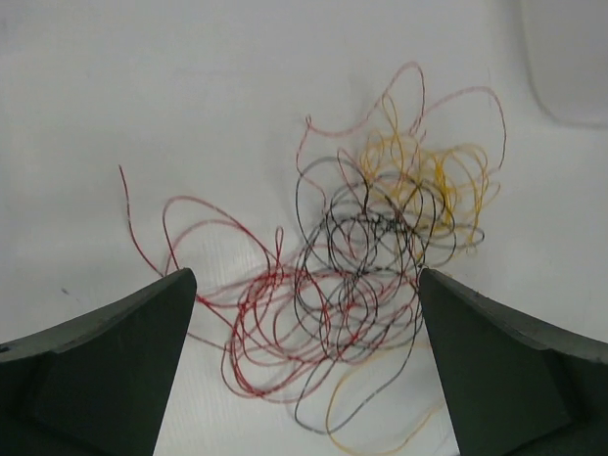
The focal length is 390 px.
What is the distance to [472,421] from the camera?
100 millimetres

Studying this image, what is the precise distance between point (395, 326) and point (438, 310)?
310mm

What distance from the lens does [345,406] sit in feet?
1.272

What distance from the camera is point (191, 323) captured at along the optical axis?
33.3cm

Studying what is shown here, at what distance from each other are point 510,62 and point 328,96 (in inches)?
13.01

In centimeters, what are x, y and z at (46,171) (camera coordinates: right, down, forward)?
(-20.4, -4.4, 30.0)

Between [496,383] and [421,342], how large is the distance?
0.373 m

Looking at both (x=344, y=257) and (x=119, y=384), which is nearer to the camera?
(x=119, y=384)

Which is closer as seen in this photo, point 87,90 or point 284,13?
point 87,90

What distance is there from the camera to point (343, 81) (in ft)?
1.404

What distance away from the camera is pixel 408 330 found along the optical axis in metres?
0.429

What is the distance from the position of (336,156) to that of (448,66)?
0.743ft

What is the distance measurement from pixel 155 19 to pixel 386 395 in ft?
1.438

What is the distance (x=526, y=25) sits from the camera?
575 mm

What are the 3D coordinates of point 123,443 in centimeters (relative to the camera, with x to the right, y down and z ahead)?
(-4.5, 5.4, 9.3)

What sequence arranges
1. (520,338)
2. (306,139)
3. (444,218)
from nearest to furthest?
1. (520,338)
2. (306,139)
3. (444,218)

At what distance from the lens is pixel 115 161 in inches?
12.65

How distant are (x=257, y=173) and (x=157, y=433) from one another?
0.927 feet

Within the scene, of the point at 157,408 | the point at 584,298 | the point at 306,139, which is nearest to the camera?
the point at 157,408

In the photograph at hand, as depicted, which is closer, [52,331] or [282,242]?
[52,331]

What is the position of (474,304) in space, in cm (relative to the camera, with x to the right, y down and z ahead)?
(4.5, 2.1, 10.2)

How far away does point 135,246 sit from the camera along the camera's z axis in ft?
1.052

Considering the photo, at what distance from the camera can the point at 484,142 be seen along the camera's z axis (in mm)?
515
